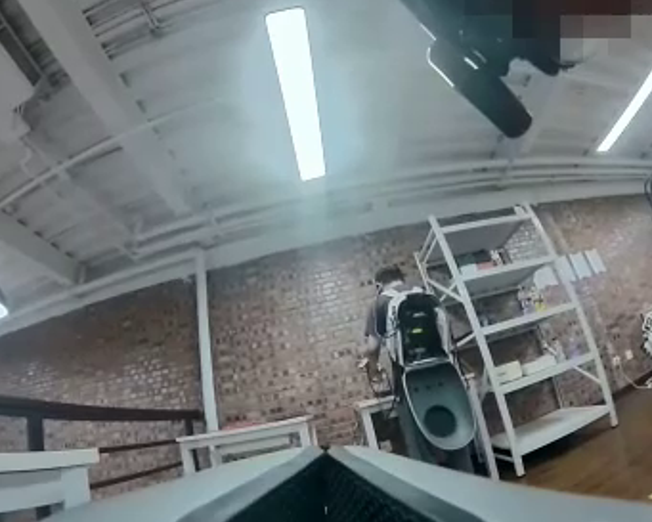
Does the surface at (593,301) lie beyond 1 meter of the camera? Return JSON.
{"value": true}
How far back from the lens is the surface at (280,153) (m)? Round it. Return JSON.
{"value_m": 2.6}
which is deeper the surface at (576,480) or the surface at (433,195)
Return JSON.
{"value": "surface at (433,195)"}
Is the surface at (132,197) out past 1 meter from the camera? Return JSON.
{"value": true}
